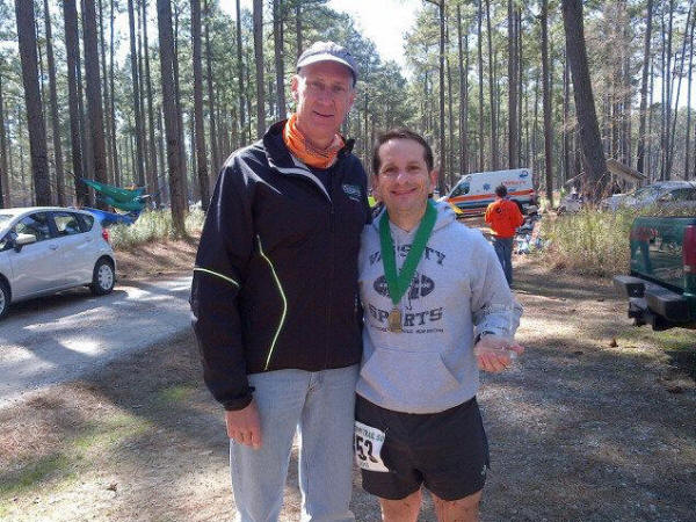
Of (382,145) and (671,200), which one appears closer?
(382,145)

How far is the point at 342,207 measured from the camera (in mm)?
2072

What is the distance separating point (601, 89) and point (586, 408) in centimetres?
3621

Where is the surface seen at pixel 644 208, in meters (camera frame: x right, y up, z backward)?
(6.06, 1.08, -11.66)

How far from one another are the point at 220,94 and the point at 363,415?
4383cm

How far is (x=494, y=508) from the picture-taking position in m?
3.21

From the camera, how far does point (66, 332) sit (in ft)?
25.0

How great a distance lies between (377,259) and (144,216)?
18153 millimetres

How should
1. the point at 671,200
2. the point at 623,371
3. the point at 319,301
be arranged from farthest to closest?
1. the point at 671,200
2. the point at 623,371
3. the point at 319,301

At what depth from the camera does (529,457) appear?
3.81 metres

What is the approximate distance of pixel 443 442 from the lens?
2059 millimetres

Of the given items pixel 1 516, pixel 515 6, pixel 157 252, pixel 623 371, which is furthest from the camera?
pixel 515 6

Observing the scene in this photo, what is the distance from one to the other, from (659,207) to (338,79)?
1076 centimetres

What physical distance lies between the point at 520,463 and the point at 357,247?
2385 mm

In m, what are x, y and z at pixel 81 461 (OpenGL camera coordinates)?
(-1.86, -1.40, -3.99)

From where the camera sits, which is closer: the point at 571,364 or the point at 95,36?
the point at 571,364

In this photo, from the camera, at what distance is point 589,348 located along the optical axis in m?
6.29

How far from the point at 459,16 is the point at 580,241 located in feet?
93.5

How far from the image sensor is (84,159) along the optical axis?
108ft

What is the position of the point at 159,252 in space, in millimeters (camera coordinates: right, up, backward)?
(-5573, 257, -16844)

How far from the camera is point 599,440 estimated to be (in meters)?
4.00

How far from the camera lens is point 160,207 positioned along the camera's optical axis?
1061 inches
